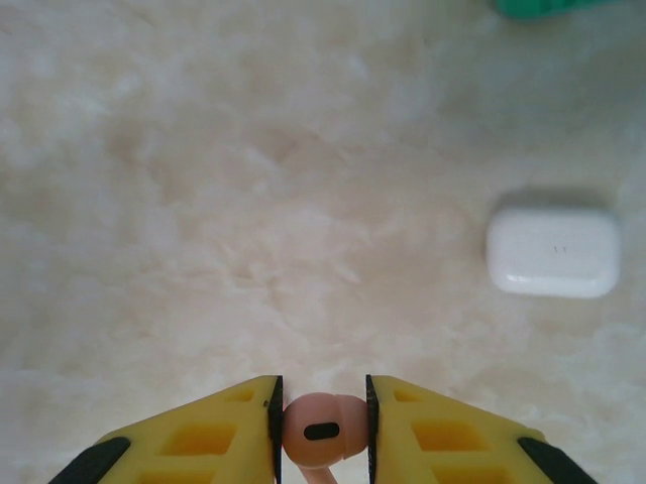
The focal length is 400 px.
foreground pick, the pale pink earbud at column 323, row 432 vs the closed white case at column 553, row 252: the pale pink earbud
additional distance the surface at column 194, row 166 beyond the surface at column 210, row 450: 20 centimeters
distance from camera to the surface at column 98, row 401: 28 centimeters
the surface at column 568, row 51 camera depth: 22 centimeters
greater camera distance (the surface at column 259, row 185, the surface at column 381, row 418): the surface at column 259, row 185
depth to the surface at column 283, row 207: 25 centimeters
